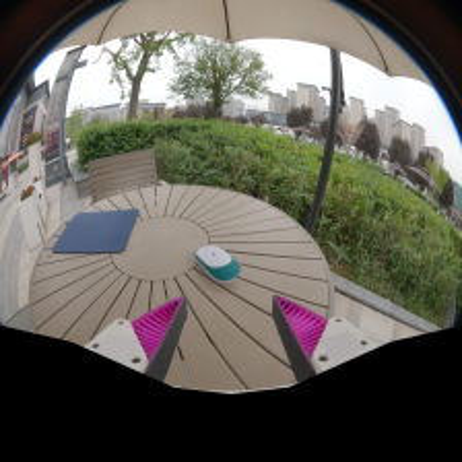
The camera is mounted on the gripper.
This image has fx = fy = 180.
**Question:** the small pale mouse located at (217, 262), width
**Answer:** 51 millimetres

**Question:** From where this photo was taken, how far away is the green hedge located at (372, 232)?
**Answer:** 1272 millimetres

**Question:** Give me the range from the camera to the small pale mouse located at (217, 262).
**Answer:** 322 millimetres

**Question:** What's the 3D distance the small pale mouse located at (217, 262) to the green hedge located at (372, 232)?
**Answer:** 1624 millimetres

